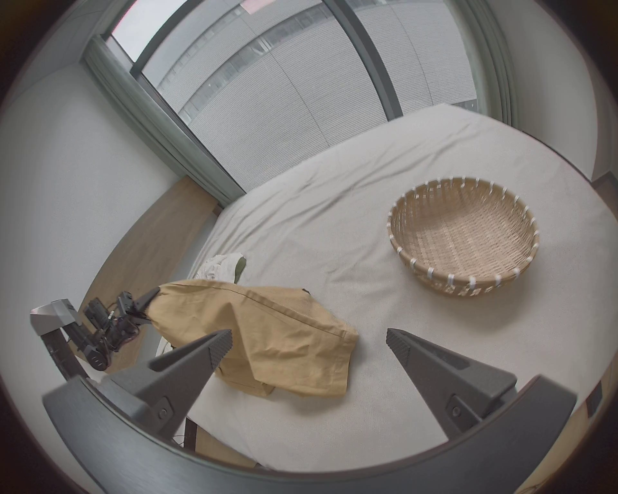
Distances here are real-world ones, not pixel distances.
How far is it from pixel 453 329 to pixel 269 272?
49.2 cm

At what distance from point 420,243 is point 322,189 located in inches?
18.28

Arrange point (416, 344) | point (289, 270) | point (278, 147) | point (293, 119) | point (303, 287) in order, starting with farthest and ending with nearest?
point (278, 147)
point (293, 119)
point (289, 270)
point (303, 287)
point (416, 344)

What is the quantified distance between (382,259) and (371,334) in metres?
0.158

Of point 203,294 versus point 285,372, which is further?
point 203,294

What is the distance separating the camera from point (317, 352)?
238 mm

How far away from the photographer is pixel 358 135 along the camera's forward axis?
925 millimetres

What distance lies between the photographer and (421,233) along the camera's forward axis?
32.5 cm

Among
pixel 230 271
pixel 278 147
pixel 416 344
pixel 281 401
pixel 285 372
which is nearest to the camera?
pixel 416 344

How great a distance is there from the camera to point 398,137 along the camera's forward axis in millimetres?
649

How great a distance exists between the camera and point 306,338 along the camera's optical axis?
0.245 metres

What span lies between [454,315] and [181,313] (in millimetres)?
490

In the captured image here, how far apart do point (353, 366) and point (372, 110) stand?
1382mm

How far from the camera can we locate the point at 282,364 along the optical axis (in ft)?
0.741

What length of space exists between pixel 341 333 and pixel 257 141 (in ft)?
4.488

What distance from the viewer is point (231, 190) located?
4.377 feet

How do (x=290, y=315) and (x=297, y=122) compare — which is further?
(x=297, y=122)

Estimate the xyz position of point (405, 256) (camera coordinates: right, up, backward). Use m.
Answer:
(0.146, -0.013, -0.232)

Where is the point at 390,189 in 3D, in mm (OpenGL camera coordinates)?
(251, 179, -467)

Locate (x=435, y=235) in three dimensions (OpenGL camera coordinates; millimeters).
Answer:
(274, 27, -309)

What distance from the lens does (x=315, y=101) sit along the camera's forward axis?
0.909m

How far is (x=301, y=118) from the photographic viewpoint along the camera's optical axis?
3.269ft

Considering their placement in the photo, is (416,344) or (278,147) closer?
(416,344)
